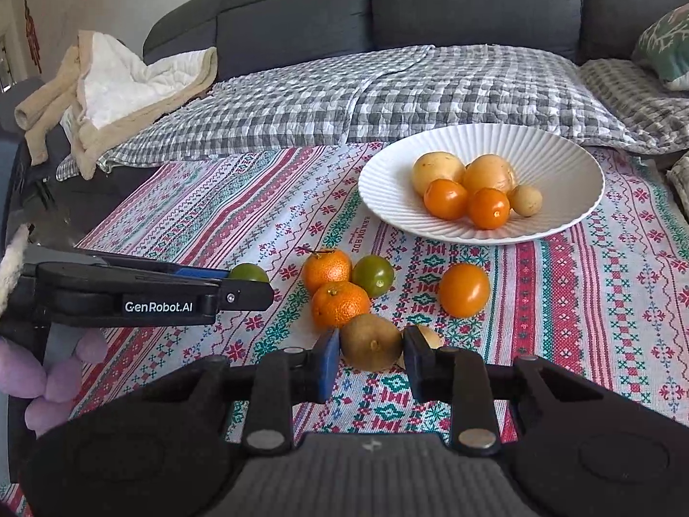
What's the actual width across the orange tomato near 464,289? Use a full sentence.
A gripper closing on the orange tomato near 464,289 needs an opening of about 0.034 m.
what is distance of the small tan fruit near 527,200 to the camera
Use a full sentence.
In camera coordinates, the small tan fruit near 527,200 has a depth of 0.249 m.
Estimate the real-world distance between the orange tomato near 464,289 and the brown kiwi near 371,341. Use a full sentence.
The direct distance between the orange tomato near 464,289 and the brown kiwi near 371,341 works out to 0.097 m.
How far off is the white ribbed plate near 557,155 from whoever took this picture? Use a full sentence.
The camera depth at the white ribbed plate near 557,155 is 0.301 m.
